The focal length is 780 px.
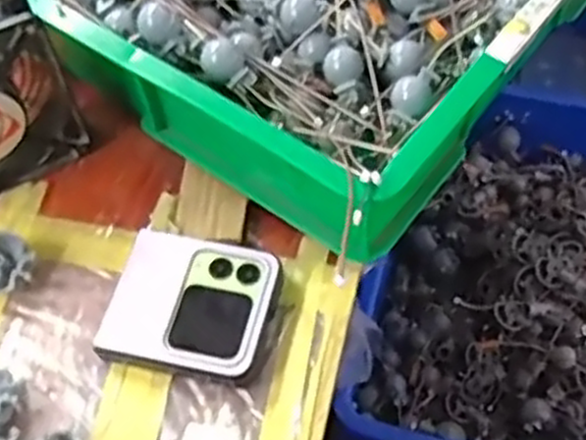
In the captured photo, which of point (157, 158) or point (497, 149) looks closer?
point (157, 158)

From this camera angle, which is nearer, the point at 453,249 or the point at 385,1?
the point at 385,1

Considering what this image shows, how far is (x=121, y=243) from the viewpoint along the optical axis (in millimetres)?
484

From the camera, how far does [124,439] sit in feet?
1.369

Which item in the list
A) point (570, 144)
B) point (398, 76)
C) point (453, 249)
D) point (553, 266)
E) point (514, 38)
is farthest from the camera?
point (570, 144)

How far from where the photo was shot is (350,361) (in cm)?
79.3

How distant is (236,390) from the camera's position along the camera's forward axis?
42.6 centimetres

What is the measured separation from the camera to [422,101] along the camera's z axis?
1.544 feet

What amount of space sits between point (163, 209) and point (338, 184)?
141mm

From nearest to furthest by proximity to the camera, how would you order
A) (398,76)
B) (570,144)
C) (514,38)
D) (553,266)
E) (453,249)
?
(514,38) → (398,76) → (553,266) → (453,249) → (570,144)

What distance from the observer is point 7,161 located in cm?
49.0

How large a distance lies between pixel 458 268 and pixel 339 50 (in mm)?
529

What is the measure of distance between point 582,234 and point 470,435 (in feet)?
0.866

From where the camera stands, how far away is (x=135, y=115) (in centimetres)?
53.0

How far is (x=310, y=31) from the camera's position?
505 millimetres

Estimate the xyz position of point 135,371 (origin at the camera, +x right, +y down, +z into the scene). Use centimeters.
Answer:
(-8.7, 8.4, 43.4)

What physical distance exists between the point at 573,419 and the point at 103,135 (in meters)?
0.557

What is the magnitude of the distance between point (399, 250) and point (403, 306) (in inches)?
3.11

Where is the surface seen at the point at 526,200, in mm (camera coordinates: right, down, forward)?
(306, -25, 1003)

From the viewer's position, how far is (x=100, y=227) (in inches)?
19.34

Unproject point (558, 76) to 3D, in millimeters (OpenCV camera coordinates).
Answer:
(414, -225, 1195)

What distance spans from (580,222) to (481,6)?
0.459 meters

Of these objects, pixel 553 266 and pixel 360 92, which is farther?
pixel 553 266
